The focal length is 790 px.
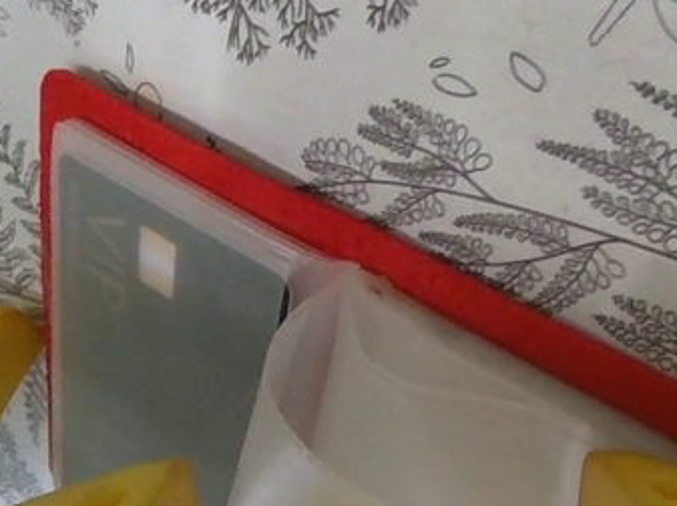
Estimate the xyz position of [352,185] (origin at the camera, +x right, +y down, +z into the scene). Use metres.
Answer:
(0.002, -0.010, 0.113)

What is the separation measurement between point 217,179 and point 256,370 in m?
0.03

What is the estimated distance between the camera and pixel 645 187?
86mm

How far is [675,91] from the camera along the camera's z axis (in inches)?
3.18

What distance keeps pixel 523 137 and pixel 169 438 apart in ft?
0.29

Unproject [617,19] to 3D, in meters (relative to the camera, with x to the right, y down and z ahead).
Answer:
(0.030, -0.025, 0.082)

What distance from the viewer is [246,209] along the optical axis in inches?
4.85

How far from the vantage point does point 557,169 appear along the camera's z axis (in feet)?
0.30

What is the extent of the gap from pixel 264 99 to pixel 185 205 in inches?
0.84

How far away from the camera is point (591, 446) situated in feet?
0.30

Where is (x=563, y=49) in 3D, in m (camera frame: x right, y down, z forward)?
(0.026, -0.023, 0.087)

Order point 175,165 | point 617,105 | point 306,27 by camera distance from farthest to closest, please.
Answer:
point 175,165
point 306,27
point 617,105

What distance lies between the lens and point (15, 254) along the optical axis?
0.18 m

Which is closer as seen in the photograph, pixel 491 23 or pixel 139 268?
pixel 491 23

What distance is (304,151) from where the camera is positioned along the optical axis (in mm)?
117

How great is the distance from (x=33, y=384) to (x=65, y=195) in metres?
0.07

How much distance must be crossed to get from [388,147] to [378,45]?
1.4 cm

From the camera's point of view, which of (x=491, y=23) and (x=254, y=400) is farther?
(x=254, y=400)

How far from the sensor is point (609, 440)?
9.2cm

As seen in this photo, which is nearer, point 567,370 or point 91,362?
point 567,370

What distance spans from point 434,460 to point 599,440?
0.02m

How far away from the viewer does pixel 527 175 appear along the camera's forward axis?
9.5 cm

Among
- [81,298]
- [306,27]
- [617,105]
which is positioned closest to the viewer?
[617,105]
